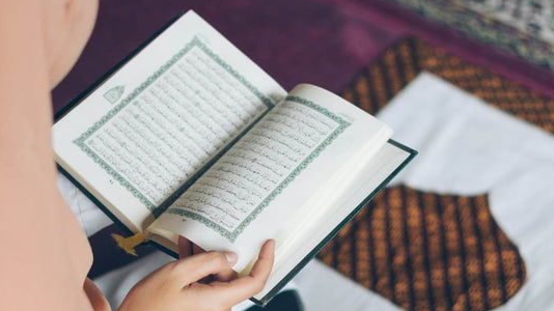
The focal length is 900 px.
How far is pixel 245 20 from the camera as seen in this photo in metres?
1.65

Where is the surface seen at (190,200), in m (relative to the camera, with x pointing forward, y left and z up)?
(0.83, 0.08, -0.04)

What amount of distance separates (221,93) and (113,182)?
0.15m

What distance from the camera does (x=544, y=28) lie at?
160cm

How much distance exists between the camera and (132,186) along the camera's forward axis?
0.86 m

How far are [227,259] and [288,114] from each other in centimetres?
17

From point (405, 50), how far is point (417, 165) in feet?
0.83

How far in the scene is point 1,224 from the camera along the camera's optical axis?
1.90 ft

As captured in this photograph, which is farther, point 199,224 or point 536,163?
point 536,163

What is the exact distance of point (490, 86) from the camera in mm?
1518

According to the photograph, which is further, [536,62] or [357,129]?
[536,62]

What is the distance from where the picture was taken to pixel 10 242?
58cm

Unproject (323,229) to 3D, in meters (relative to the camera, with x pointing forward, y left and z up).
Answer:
(0.85, -0.04, -0.07)

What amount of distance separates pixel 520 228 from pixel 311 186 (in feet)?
1.98

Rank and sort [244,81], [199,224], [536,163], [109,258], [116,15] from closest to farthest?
[199,224]
[244,81]
[109,258]
[536,163]
[116,15]

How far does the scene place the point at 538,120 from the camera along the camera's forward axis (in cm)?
147

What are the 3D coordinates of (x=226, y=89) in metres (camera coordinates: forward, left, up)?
(0.94, 0.05, 0.07)

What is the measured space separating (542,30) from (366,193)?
2.82ft

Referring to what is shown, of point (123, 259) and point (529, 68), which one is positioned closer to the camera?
point (123, 259)

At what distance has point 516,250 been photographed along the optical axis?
1313mm

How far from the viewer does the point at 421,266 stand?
131 cm

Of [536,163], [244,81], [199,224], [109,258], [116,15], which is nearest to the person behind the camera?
[199,224]

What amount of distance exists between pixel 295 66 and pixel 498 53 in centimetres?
35
